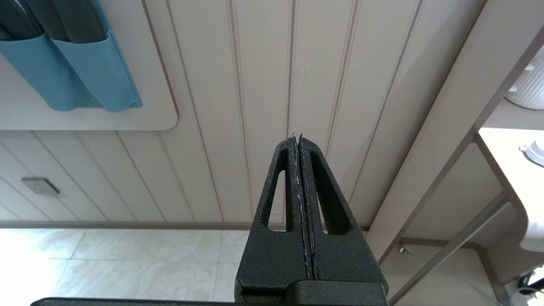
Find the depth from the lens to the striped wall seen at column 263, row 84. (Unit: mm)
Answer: 690 millimetres.
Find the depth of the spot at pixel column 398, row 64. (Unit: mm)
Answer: 647 millimetres.
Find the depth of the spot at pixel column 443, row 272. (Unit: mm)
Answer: 1103 millimetres.
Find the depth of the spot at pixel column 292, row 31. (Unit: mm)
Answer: 595 millimetres.
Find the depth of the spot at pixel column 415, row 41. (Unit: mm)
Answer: 608 millimetres.
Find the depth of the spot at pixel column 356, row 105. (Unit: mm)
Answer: 734 millimetres.
